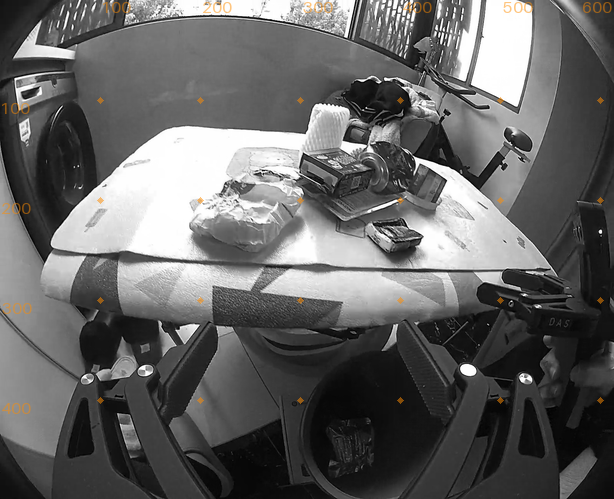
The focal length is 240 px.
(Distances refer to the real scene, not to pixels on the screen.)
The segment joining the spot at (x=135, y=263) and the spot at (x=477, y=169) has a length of 1889 millimeters.
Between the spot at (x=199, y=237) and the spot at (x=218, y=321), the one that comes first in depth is the spot at (x=218, y=321).
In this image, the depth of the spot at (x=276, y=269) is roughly 231 millimeters.
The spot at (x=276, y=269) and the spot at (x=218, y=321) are 76 millimeters apart.
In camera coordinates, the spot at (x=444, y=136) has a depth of 1216 millimeters.
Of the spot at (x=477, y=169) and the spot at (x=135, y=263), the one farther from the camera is the spot at (x=477, y=169).
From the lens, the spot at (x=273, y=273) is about 227 millimeters away.
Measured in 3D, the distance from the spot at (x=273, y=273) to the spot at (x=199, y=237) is 96 millimeters.
